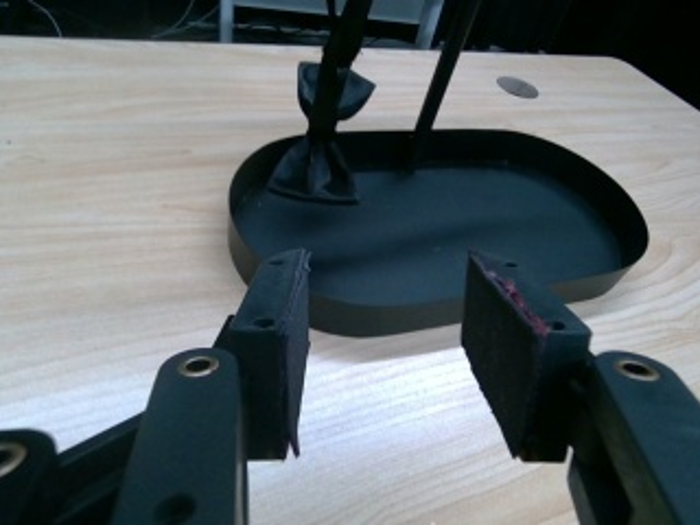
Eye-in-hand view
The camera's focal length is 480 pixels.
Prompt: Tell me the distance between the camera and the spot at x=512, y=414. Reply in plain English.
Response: Looks like 81 mm.

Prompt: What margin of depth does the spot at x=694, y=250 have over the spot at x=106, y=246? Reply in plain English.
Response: By about 118 mm.

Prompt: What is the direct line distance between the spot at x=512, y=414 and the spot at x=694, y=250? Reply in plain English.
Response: It comes to 395 mm.

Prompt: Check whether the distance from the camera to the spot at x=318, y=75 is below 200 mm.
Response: No.

